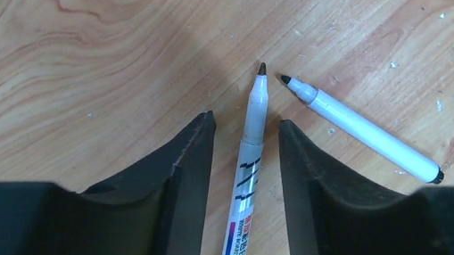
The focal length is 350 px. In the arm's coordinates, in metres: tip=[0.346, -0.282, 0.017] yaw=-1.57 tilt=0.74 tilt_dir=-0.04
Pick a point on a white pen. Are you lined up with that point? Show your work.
White pen: pixel (324, 104)
Where the gripper would land if lowered vertically: (243, 122)
Error right in the picture ≈ 0.033 m
Error up in the picture ≈ 0.009 m
Picture right, in the arm's axes = (cos(yaw), sin(yaw)) = (cos(-1.57), sin(-1.57)) = (0.001, -1.000)
Picture up, in the arm's axes = (-sin(yaw), cos(yaw)) = (1.000, 0.001)
Move = error right * picture right + error up * picture up = 0.033 * (0.001, -1.000) + 0.009 * (1.000, 0.001) = (0.009, -0.033) m
Goal = tip + move = (0.346, -0.282) + (0.009, -0.033) = (0.355, -0.315) m
Distance to move = sqrt(0.009^2 + (-0.033)^2) = 0.034 m
Lined up (within 0.02 m)? 0.034 >= 0.02, so no
